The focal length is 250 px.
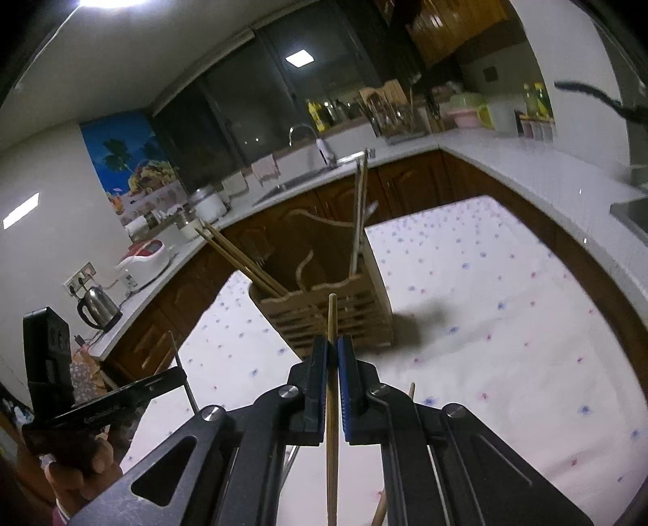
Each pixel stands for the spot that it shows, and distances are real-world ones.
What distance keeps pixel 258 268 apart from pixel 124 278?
1.29m

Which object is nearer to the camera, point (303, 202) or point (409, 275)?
point (409, 275)

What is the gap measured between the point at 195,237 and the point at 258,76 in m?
1.42

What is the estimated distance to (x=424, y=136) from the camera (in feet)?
4.29

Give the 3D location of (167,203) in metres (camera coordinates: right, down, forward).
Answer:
(-1.469, -0.674, 1.836)

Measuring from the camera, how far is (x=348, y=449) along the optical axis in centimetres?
21.4

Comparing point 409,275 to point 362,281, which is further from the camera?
point 409,275

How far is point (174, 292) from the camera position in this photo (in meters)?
1.11

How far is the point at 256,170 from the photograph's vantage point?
5.872ft

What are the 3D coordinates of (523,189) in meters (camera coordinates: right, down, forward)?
(0.408, -0.186, 0.385)

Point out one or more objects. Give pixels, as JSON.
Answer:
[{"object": "wooden chopstick", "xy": [331, 319]}]

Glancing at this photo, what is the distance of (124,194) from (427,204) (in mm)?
2190

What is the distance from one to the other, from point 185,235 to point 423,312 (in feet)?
5.70

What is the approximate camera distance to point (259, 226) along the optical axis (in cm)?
147.8

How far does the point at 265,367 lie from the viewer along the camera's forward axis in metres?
0.37

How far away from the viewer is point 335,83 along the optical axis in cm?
145.5

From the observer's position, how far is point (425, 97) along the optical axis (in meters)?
1.18

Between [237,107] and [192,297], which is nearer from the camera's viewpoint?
[192,297]
